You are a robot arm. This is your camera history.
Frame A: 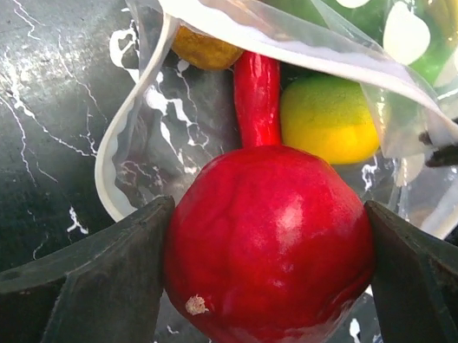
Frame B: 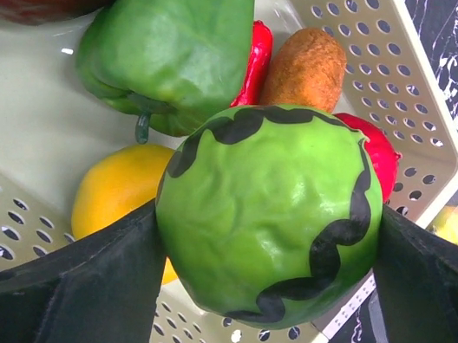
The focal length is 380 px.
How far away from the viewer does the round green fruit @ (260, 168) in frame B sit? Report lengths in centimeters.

10.0

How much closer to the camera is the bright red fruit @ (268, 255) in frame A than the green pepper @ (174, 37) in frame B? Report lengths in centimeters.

4.9

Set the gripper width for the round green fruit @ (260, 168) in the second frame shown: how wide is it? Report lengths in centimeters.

6.7

